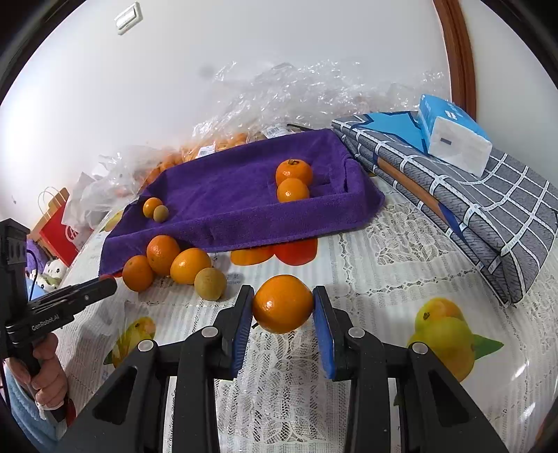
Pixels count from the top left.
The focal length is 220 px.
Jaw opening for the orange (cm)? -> 3.2 centimetres
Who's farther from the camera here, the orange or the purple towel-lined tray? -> The purple towel-lined tray
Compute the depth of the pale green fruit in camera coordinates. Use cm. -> 15.9 centimetres
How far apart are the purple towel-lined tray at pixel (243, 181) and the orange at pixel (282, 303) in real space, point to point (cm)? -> 23.8 centimetres
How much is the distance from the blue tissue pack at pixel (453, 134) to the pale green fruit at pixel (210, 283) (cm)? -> 30.2 centimetres
